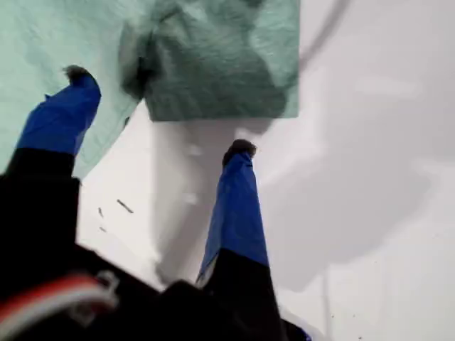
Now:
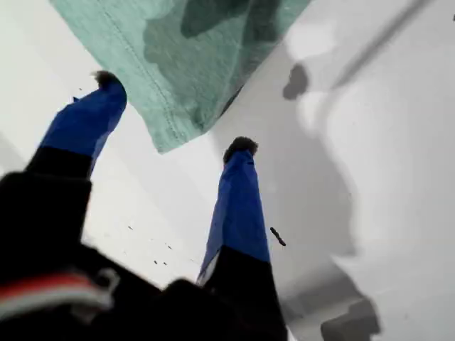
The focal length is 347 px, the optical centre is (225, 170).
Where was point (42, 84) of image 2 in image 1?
out of view
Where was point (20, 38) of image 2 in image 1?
out of view
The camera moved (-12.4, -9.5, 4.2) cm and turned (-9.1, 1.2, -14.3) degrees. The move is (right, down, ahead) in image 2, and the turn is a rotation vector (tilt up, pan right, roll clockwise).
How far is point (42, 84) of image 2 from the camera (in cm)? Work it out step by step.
Match in image 1: out of view, so can't triangulate
Depth ≈ 22.7 cm
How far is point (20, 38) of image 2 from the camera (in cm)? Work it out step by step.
Match in image 1: out of view, so can't triangulate
Depth ≈ 21.2 cm
